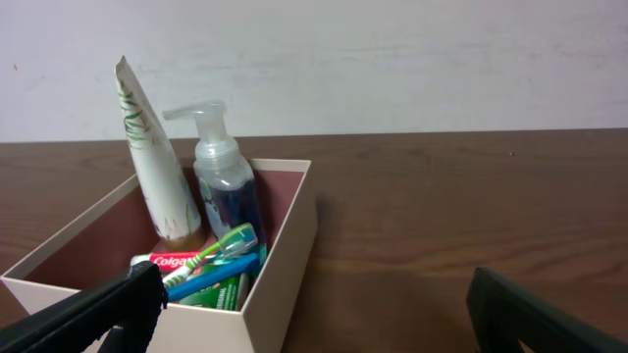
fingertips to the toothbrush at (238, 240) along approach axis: 177 mm.
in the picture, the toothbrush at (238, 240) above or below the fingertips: Above.
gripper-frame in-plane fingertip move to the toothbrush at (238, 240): Left by 70 mm / down by 111 mm.
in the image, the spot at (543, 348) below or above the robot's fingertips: Below.
